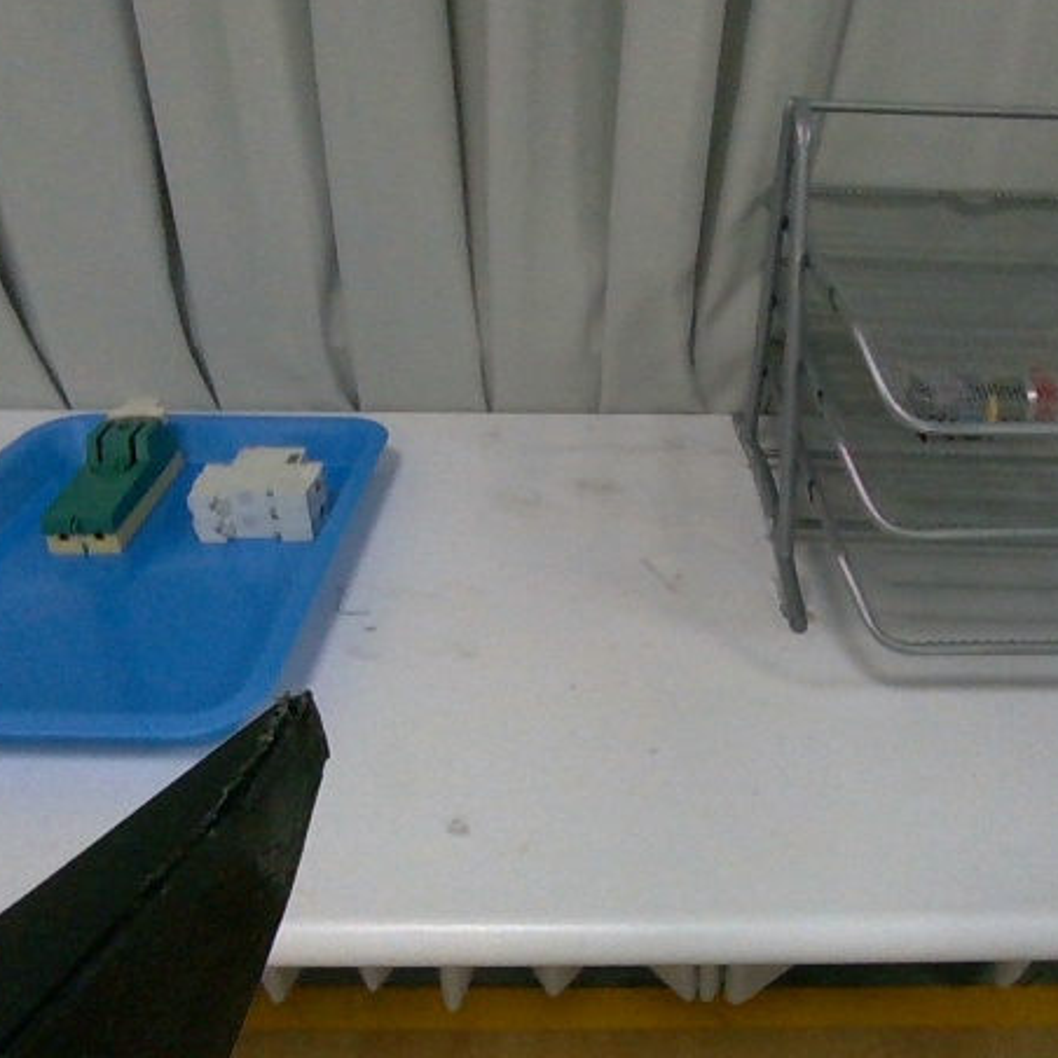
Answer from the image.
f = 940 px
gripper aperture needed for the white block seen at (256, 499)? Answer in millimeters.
83mm
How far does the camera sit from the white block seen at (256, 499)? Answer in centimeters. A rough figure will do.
59cm
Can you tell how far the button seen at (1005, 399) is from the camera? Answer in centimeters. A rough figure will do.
51cm
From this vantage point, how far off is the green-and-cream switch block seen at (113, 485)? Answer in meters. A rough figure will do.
0.61m
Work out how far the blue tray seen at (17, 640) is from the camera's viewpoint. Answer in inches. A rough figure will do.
21in
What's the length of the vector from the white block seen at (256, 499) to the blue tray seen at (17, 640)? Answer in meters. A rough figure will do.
0.15m
